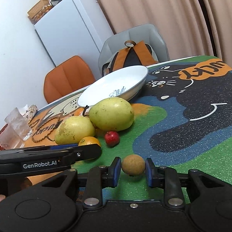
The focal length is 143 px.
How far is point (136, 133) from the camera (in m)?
0.240
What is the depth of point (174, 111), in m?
0.244
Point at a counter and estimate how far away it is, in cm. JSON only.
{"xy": [215, 156], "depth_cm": 15.1}
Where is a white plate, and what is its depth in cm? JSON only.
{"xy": [118, 86], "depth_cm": 41.1}
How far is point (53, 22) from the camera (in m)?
0.844
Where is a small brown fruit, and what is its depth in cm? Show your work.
Pixel: (133, 167)
Endpoints: (133, 154), (133, 176)
Size in pixels = 176 - 154 = 22 px
Actual size ≈ 2.2 cm
Distance from the camera = focal length * actual size / size in pixels = 143 * 2.2 / 22 = 14.3 cm
